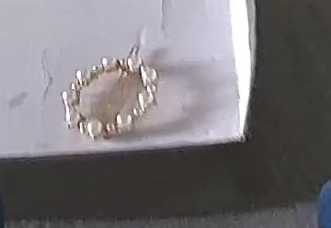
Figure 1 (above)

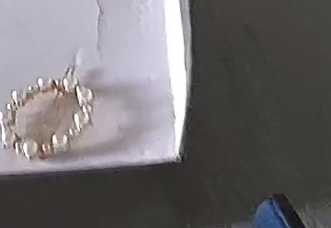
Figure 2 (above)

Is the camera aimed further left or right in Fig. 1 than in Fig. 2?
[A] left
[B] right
A
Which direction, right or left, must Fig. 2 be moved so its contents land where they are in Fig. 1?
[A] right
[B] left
A
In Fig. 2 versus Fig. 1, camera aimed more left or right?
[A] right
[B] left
A
